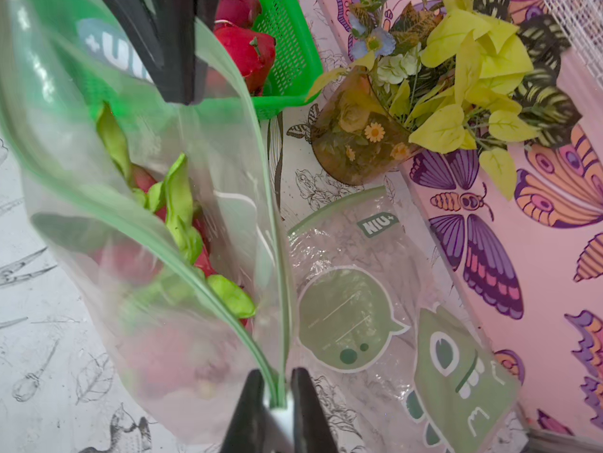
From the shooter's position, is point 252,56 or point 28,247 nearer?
point 28,247

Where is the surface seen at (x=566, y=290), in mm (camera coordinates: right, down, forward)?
(387, 85, 508)

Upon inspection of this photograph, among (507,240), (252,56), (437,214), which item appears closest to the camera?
(252,56)

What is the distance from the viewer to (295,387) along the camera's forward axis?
0.287 ft

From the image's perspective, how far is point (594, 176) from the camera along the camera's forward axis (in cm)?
44.3

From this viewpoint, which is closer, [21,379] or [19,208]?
[21,379]

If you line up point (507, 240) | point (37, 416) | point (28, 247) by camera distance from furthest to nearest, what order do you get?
point (507, 240) > point (28, 247) > point (37, 416)

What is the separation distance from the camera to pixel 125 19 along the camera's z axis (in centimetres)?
9.6

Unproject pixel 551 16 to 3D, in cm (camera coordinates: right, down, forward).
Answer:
(31.0, -24.5, 41.0)

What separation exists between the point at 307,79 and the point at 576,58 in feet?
1.12

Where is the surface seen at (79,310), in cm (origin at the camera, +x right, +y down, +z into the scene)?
(-24.3, 8.5, 33.8)

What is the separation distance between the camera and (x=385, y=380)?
35.8 cm

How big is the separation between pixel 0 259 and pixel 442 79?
0.54m

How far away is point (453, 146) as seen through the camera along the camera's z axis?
1.085 ft

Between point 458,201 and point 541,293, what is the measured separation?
0.18 metres

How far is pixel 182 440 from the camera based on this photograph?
13.64 inches

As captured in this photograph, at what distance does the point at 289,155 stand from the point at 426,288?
0.885ft

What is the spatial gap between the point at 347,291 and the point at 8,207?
39.0 centimetres

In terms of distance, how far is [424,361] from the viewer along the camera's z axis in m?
0.37

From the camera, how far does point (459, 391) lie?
1.242 ft

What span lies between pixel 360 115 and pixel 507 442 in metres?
0.53

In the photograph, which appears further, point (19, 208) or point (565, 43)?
point (565, 43)

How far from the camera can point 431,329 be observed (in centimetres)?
39.1
